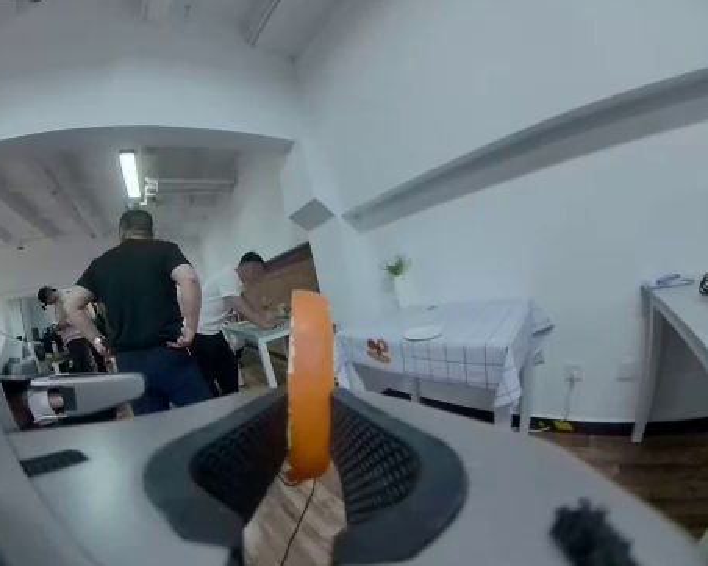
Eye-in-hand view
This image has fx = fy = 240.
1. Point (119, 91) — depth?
approx. 0.77 m
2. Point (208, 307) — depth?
approx. 1.69 m
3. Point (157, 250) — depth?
approx. 0.88 m
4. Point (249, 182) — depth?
approx. 2.88 m
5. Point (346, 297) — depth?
approx. 1.77 m
